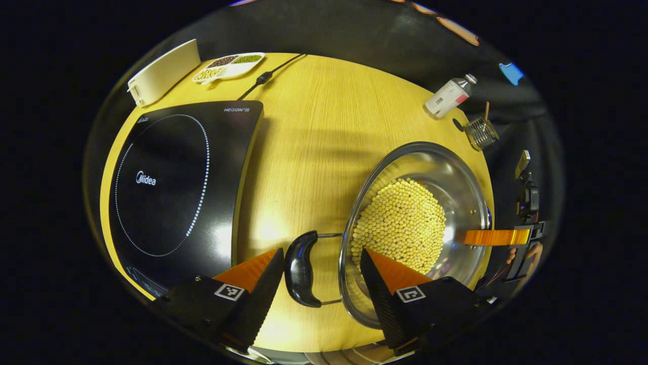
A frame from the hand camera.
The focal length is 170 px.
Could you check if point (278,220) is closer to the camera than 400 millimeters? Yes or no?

Yes.

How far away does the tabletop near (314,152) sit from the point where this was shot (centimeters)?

Maybe 20.6 centimeters.

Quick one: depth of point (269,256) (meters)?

That's 0.120 meters.

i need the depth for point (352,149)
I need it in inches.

8.7 inches from the camera.

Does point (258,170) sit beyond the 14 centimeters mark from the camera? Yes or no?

Yes.

